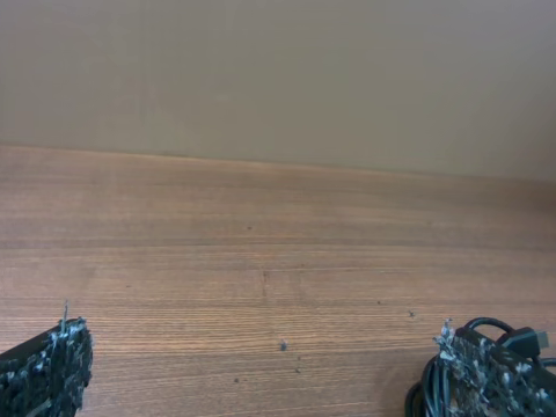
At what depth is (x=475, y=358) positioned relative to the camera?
86 mm

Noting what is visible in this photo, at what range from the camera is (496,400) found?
7.9cm

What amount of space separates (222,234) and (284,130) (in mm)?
249

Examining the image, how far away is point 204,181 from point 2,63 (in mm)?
315

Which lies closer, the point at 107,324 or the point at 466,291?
the point at 107,324

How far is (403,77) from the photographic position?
59.9 cm

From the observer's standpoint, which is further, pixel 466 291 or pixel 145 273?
pixel 466 291

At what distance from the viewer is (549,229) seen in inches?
22.37

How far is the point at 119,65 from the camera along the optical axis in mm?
530

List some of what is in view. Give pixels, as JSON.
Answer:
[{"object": "cables", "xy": [520, 343]}]

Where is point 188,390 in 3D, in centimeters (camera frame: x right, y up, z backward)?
(-6.4, -13.0, -26.5)

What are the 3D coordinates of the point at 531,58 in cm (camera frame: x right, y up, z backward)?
(41.6, 24.6, -61.4)

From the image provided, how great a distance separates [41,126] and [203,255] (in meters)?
0.36

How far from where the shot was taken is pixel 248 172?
23.33 inches

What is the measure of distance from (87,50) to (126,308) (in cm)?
38.5

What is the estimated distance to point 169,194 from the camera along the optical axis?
501 millimetres

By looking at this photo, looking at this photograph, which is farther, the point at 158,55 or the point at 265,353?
the point at 158,55

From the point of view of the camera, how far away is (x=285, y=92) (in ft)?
1.92
